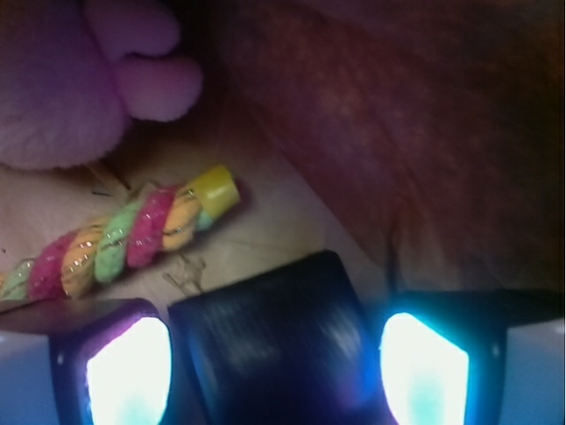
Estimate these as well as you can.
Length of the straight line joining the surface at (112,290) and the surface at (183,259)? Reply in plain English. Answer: The distance separating the surface at (112,290) and the surface at (183,259) is roughly 2.5 cm.
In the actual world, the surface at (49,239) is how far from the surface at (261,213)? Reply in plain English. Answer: Going straight from the surface at (49,239) to the surface at (261,213) covers 7.1 cm.
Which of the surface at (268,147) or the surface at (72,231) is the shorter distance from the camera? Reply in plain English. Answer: Weighing the surface at (268,147) against the surface at (72,231) for camera distance, the nearer is the surface at (72,231).
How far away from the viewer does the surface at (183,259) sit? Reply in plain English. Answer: The distance between the lens and the surface at (183,259) is 9.6 cm.
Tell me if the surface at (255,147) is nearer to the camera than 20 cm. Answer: yep
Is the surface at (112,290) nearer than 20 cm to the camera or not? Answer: yep
